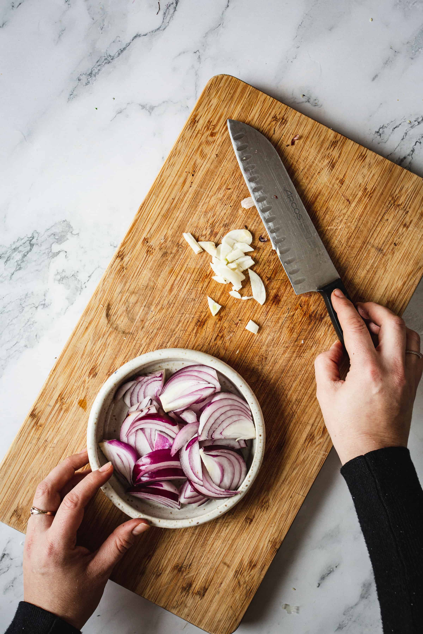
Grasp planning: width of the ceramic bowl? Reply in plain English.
Approximately 15.8 centimeters.
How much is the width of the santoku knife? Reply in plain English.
4.1 centimeters
